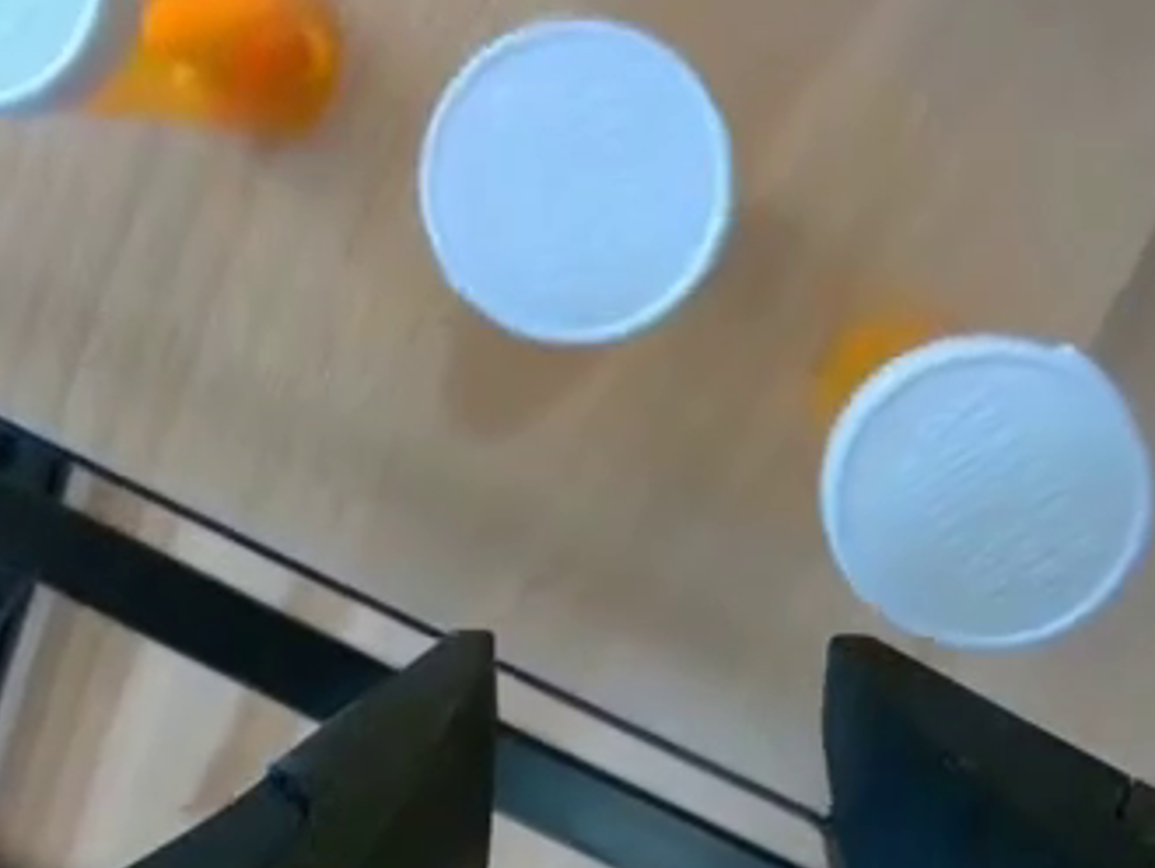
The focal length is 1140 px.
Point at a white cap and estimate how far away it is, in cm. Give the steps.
Location: (575, 148)
Edges: (575, 22), (575, 341)
Size in the image = 341 - 22 = 319 px
Actual size ≈ 2.6 cm
Distance = focal length × actual size / size in the image = 1140 × 2.6 / 319 = 9.3 cm
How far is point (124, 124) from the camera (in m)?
0.162
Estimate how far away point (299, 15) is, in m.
0.147
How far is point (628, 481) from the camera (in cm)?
16.2
